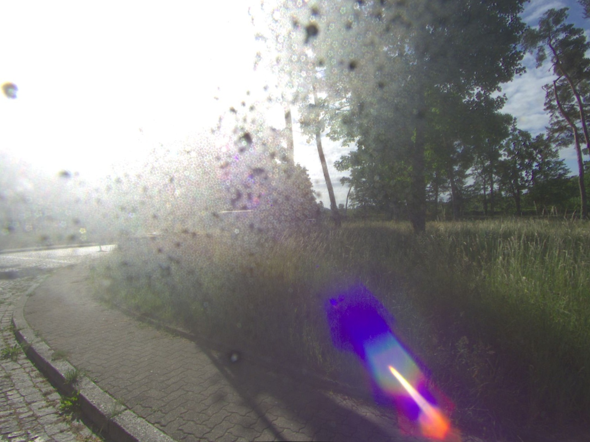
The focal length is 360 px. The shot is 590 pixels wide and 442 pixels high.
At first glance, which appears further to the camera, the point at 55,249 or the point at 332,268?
the point at 55,249

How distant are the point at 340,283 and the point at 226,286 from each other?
6.28ft

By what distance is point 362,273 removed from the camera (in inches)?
180

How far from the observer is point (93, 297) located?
6.92 m

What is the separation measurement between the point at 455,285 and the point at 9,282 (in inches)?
440

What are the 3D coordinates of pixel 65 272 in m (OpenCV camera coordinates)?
(-6.98, 1.52, 10.85)

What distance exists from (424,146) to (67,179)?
1884 inches

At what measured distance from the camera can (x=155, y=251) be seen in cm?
698

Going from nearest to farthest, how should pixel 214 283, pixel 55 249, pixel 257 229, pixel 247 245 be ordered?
1. pixel 214 283
2. pixel 247 245
3. pixel 257 229
4. pixel 55 249

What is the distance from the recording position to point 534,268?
4173mm

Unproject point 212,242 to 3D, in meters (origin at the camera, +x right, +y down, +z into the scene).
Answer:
(-1.85, 0.45, 8.06)

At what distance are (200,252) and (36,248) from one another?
1988 cm

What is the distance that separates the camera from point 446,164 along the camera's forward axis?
58.1 ft

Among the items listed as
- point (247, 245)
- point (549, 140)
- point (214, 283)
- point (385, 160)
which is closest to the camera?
point (214, 283)

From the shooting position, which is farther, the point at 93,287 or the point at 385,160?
the point at 385,160

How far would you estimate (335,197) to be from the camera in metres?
32.6

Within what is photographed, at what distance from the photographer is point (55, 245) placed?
76.5 feet

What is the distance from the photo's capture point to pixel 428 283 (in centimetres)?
346

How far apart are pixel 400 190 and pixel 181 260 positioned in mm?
14385

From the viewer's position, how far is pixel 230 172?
878 inches

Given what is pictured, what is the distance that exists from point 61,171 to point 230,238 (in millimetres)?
49688

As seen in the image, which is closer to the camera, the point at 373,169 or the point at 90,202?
the point at 373,169

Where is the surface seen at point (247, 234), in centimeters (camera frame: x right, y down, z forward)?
(-121, 32, 928)
